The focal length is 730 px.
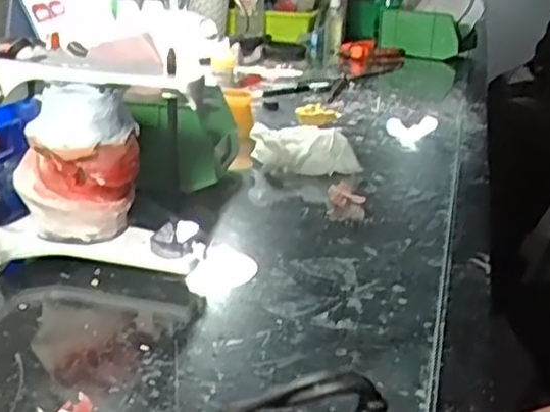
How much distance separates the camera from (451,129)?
91.9 cm

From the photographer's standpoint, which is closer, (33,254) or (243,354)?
(243,354)

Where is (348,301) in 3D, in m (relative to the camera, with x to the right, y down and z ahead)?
(0.050, 0.066, 0.504)

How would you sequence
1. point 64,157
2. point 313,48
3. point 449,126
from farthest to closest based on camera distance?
1. point 313,48
2. point 449,126
3. point 64,157

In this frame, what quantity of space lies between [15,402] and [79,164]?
173 mm

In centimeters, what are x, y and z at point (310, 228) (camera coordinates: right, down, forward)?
(3.0, 1.9, 61.9)

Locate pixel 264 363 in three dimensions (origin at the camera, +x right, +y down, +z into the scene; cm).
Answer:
(-0.6, 9.3, 42.9)

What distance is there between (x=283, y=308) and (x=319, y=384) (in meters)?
0.32

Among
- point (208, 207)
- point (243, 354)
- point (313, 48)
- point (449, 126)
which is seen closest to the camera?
point (243, 354)

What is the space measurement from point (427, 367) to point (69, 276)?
0.854 ft

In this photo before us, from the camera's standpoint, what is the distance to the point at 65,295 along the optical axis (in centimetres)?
52.9

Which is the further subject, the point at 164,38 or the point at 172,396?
the point at 164,38

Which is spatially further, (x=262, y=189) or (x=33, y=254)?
(x=262, y=189)

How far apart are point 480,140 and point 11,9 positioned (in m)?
0.65

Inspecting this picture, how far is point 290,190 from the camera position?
762 millimetres

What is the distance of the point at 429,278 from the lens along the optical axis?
53.6cm

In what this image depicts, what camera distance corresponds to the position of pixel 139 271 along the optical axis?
1.702 ft

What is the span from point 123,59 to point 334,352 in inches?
13.63

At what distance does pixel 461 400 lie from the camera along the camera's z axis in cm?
40.3

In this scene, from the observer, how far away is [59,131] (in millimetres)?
481

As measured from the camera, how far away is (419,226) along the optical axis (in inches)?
24.67

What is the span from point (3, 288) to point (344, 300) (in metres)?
0.24

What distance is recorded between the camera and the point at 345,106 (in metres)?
1.05
